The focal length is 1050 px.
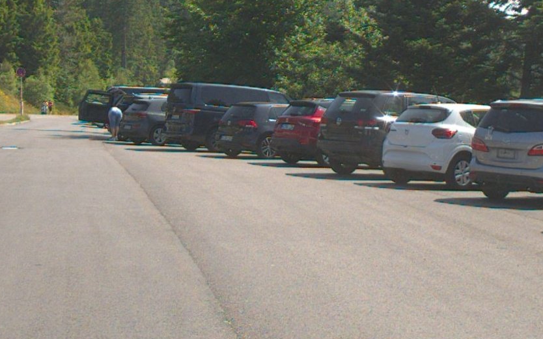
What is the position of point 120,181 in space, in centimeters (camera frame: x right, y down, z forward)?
(-249, 19, 1728)

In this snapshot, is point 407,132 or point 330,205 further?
point 407,132

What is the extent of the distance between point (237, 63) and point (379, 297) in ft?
108

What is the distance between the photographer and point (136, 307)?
24.3ft

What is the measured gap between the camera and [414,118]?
1903cm

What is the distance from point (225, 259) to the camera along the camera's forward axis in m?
9.52

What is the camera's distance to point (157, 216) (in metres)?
12.5

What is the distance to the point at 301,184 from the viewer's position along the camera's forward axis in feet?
59.7

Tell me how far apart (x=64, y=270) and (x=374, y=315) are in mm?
2811

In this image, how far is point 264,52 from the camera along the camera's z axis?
3909 centimetres

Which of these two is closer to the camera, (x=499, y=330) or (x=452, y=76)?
(x=499, y=330)

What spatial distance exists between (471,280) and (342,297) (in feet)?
5.20

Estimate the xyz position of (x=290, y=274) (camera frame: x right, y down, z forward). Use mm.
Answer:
(151, 836, 8953)

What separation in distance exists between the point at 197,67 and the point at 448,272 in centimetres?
3241

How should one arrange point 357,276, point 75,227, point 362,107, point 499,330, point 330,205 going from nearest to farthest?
point 499,330 → point 357,276 → point 75,227 → point 330,205 → point 362,107

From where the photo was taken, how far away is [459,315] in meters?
7.53

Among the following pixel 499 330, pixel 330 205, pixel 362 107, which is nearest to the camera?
pixel 499 330

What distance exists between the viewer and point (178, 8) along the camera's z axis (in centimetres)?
5039

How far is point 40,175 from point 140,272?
979 centimetres

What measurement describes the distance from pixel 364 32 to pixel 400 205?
26017 millimetres

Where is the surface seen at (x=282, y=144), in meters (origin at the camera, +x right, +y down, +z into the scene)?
(0.25, -0.57, 24.92)

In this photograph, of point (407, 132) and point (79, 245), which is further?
point (407, 132)

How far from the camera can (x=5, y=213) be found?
12.7 m
